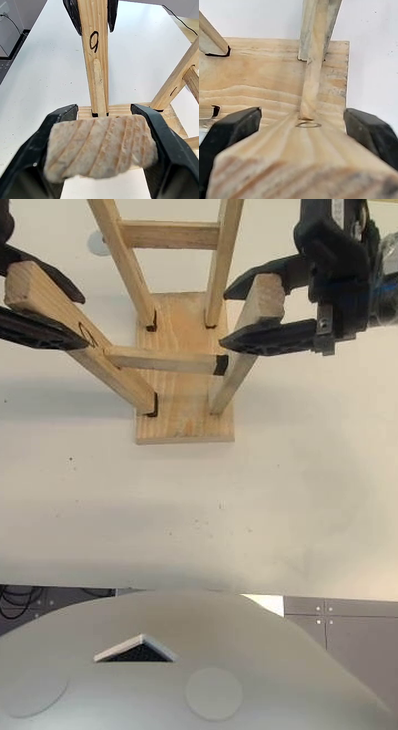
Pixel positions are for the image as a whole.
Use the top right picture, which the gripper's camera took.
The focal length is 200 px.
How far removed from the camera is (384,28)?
11.52 inches

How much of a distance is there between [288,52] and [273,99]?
0.08 m

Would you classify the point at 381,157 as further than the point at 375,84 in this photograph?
No

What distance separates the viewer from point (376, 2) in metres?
0.30

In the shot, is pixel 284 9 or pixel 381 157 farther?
pixel 284 9

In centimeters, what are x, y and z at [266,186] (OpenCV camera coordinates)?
(-0.8, 2.2, 5.2)

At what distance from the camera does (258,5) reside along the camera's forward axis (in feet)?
1.05

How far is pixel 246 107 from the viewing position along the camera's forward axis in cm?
22.5

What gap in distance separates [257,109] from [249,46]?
0.19 meters

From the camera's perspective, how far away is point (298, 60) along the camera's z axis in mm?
256

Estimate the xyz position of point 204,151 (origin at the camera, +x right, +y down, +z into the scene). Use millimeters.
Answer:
(-30, 17, 66)

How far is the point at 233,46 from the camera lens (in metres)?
0.27

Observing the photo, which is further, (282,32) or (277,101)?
(282,32)

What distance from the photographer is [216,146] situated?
0.07 meters

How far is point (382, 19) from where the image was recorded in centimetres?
29.6

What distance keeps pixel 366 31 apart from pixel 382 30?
23mm

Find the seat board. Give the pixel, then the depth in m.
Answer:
[257, 74], 0.245 m

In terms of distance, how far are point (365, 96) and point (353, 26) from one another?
4.20 inches
